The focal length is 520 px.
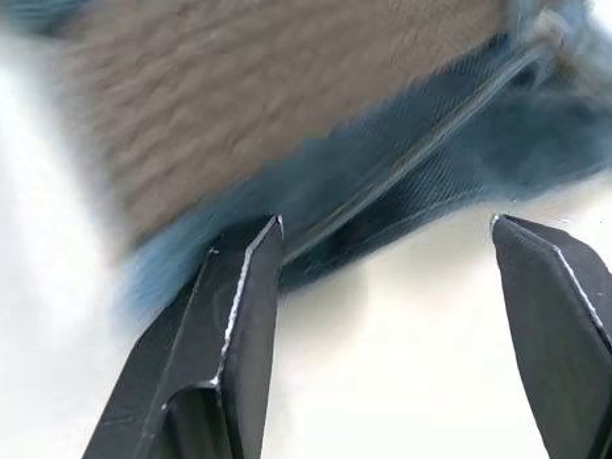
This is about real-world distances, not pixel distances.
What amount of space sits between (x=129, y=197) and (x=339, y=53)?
4.3 cm

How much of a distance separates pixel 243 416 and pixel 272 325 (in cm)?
2.0

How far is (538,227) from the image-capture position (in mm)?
85

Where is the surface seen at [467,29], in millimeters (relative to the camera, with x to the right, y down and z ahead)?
(35, -43, 107)

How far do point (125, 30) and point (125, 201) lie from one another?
0.03 meters

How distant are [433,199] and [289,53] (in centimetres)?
5.6

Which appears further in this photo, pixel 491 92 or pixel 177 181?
pixel 491 92

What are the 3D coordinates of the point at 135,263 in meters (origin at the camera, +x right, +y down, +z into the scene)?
(-0.025, 0.005, 0.079)

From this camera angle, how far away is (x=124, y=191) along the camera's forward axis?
7.8 cm

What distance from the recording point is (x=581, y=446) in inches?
2.55

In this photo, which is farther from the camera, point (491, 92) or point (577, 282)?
point (491, 92)

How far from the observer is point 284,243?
0.321 ft

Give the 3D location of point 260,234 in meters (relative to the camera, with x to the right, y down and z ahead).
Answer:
(-0.007, 0.001, 0.081)

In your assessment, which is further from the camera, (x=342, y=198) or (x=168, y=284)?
(x=342, y=198)

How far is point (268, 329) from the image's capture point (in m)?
0.08

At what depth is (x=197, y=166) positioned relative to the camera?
0.259ft

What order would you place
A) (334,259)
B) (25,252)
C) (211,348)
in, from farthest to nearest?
(334,259) > (25,252) > (211,348)

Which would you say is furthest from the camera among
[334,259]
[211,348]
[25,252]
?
[334,259]

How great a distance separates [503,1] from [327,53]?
52 mm

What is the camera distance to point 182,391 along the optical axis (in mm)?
60

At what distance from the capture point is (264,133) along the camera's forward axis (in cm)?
8.4

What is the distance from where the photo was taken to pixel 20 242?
0.315ft

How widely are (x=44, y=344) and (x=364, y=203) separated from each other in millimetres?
64
